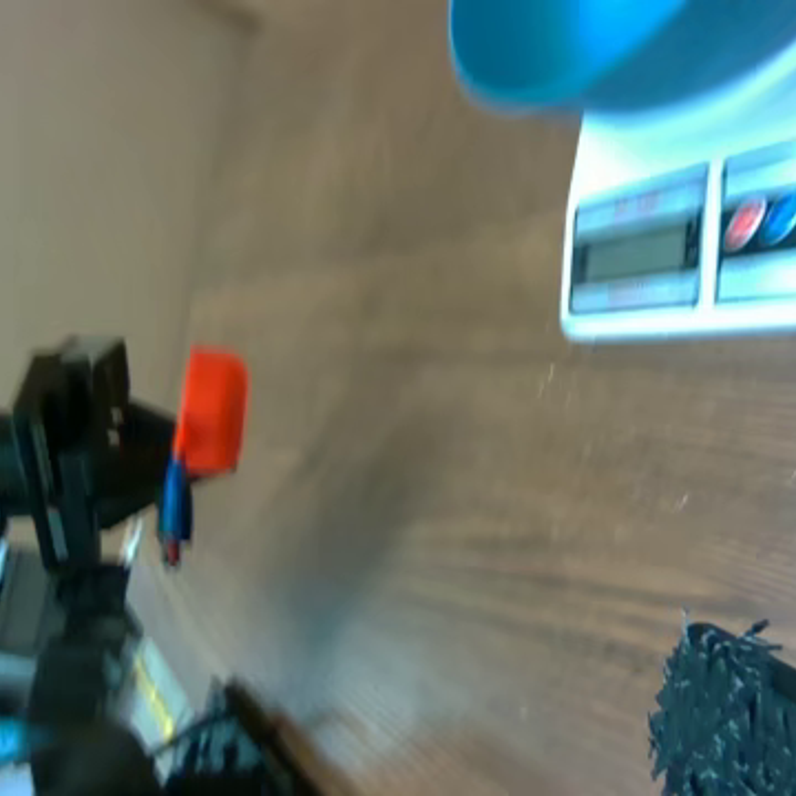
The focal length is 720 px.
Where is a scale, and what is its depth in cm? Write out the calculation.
Pixel: (770, 200)
Edge pixels: (781, 51), (781, 330)
Size in the image = 330 - 51 = 279 px
True size: about 9.3 cm
Depth = focal length * true size / size in the image = 720 * 9.3 / 279 = 24.0 cm
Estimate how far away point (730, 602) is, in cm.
25.6
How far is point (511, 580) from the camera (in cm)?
35.1
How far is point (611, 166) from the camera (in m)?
0.318
